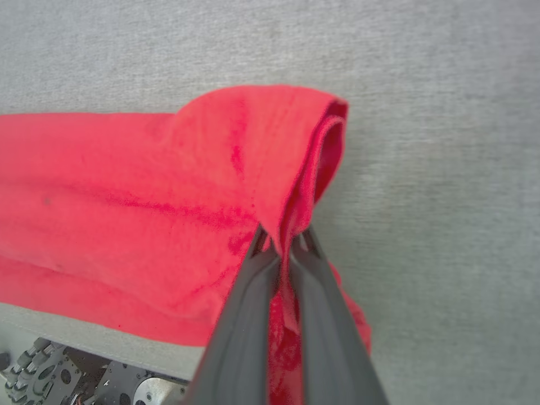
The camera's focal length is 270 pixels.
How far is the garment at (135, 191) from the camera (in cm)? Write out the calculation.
Physical size ~ 13.6 cm
Edges: (135, 113), (135, 333)
Apparent size = 333 - 113 = 220 px
Distance from the camera = focal length * physical size / apparent size = 270 * 13.6 / 220 = 16.7 cm
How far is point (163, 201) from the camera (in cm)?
15.1
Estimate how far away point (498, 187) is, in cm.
11.3
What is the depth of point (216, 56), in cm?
14.5
